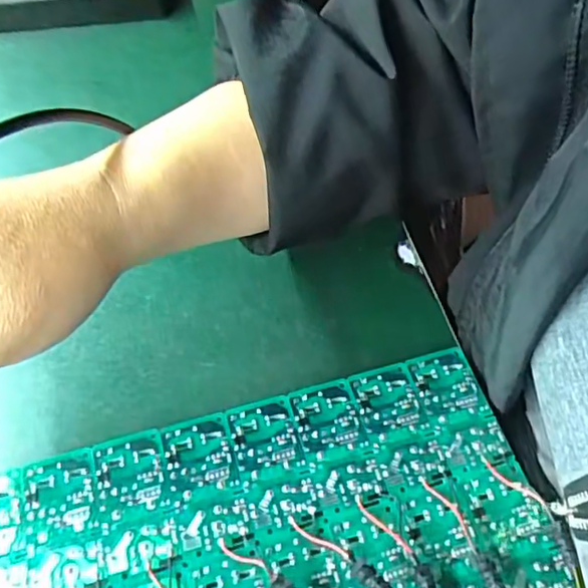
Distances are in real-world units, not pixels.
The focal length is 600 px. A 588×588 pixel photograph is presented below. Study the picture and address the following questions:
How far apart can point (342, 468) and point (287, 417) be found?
3.7cm

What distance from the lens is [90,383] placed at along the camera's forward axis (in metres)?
0.334

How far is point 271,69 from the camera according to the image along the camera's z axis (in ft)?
0.845

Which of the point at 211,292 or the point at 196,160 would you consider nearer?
the point at 196,160

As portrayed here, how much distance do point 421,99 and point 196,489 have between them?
0.697ft

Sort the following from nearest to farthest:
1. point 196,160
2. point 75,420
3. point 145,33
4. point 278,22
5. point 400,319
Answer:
point 196,160 → point 278,22 → point 75,420 → point 400,319 → point 145,33

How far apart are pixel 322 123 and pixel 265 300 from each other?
13.6 centimetres

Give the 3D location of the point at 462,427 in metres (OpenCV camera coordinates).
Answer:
(0.085, 0.068, 0.308)

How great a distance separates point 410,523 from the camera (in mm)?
284

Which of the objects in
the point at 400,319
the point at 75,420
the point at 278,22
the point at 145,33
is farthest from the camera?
the point at 145,33

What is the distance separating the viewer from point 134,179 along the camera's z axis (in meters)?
0.231

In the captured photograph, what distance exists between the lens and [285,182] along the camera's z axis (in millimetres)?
264

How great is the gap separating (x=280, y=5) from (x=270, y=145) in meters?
0.073

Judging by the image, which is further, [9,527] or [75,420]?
[75,420]

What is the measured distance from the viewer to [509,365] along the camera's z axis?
0.290 m

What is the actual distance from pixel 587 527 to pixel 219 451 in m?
0.162

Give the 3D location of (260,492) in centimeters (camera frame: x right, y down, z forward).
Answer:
(-1.6, 9.4, 28.7)

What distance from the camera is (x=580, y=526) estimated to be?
238 mm

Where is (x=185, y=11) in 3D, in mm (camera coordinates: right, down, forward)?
(-95, -246, 509)

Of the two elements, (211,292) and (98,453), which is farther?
(211,292)

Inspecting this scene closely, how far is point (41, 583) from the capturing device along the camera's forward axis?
26.5 cm

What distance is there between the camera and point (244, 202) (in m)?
0.269

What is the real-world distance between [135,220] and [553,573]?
0.238m
